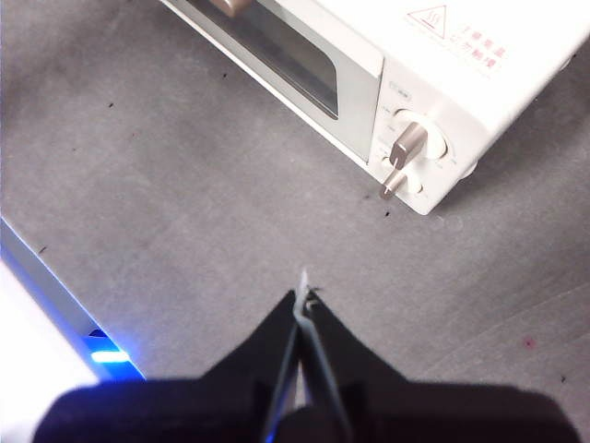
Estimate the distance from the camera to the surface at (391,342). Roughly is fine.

36 cm

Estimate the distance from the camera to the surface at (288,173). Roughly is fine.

40 cm

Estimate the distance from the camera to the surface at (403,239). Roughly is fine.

38 cm

